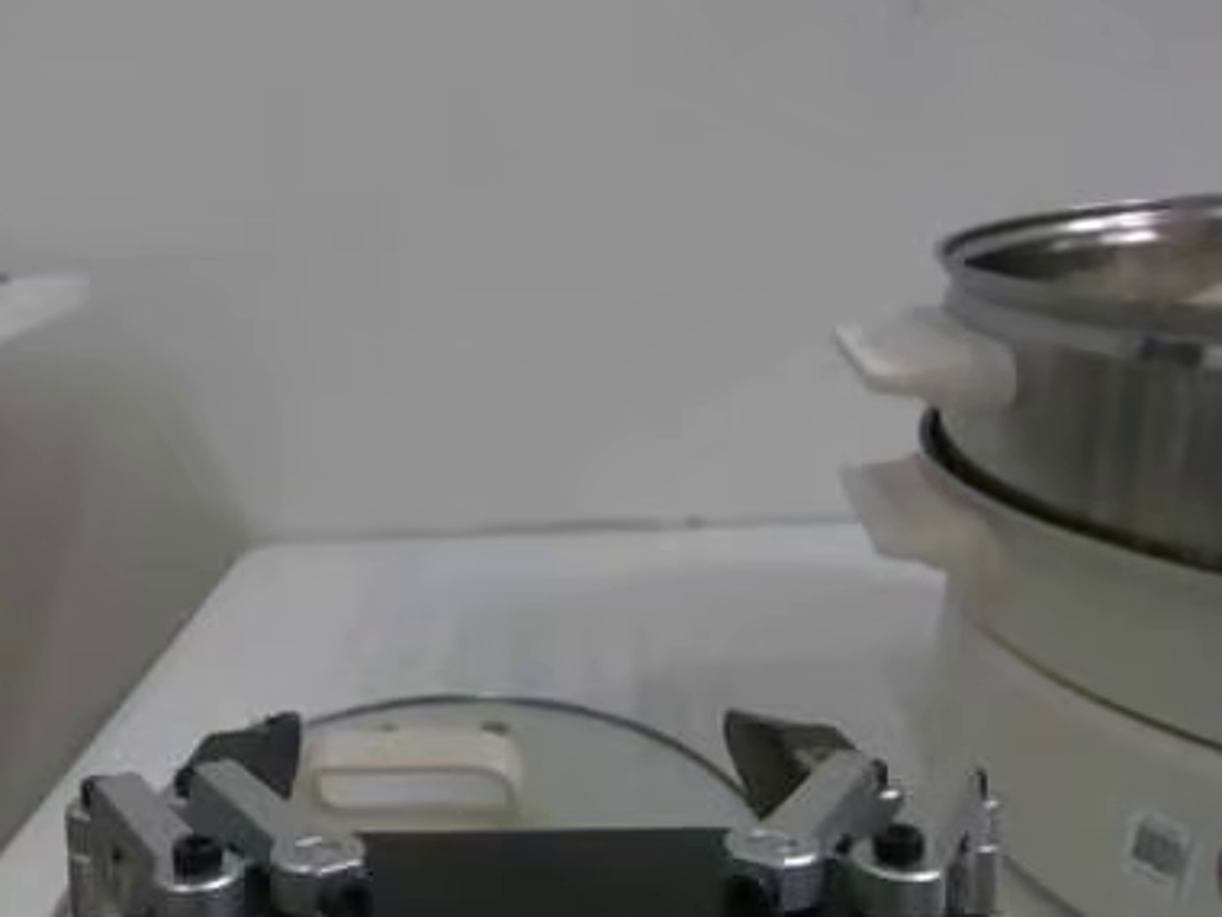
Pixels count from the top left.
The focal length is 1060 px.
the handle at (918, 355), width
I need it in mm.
Around 52 mm across.
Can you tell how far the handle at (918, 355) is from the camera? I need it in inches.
14.1 in, roughly.
